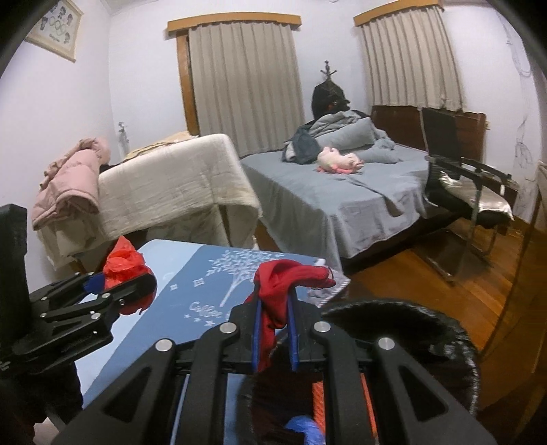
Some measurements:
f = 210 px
<question>Estimate the distance from the camera to the blue table mat at pixel (205, 294).</question>
<answer>0.414 m</answer>
<question>Estimate the distance from the camera to the spot at (233, 376).</question>
<answer>0.250 m</answer>
<question>Estimate the distance from the camera to the spot at (224, 101).</question>
<answer>2.233 m</answer>
<question>Estimate the distance from the camera to the spot at (258, 106).</question>
<answer>2.421 m</answer>
<question>Estimate the distance from the camera to the spot at (269, 270).</question>
<answer>0.115 m</answer>
<question>Estimate the distance from the camera to the spot at (147, 297).</question>
<answer>0.145 m</answer>
